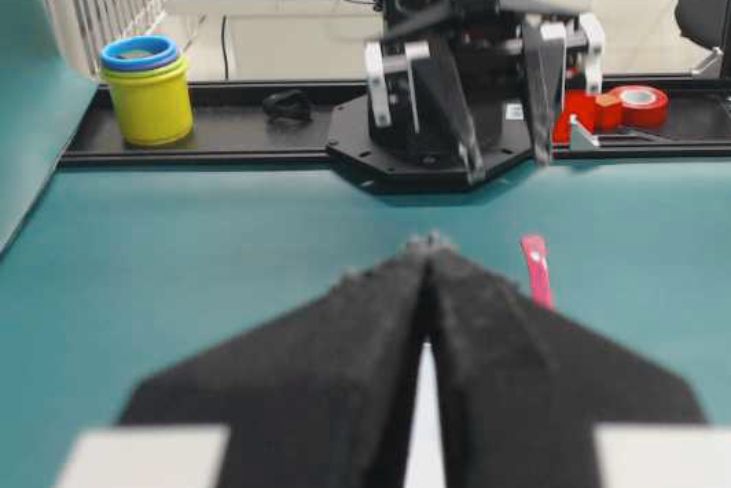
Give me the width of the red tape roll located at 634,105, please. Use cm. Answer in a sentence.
The red tape roll located at 634,105 has a width of 4.5 cm.
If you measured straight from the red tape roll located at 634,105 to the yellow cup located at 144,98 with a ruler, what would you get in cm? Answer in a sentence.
The distance separating the red tape roll located at 634,105 and the yellow cup located at 144,98 is roughly 47.1 cm.
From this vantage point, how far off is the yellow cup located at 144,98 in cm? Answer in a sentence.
Looking through the camera, the yellow cup located at 144,98 is about 81.7 cm away.
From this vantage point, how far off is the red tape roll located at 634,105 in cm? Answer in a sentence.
Along the camera's viewing axis, the red tape roll located at 634,105 is 86.5 cm out.
